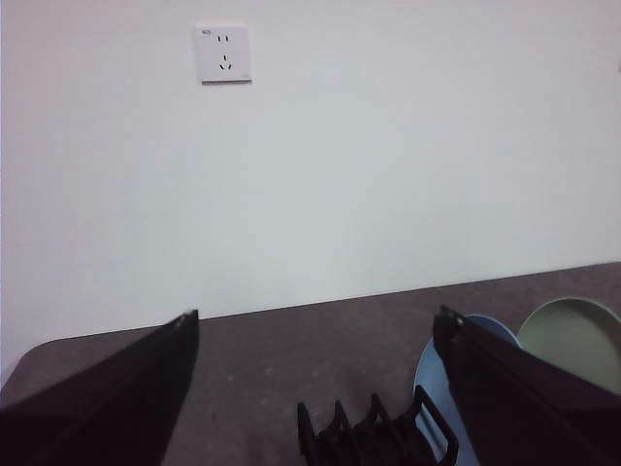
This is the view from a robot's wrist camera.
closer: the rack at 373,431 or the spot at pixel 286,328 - the rack at 373,431
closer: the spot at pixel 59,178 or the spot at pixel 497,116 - the spot at pixel 59,178
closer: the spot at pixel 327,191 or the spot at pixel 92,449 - the spot at pixel 92,449
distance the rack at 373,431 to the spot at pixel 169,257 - 496 mm
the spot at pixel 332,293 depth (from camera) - 964 mm
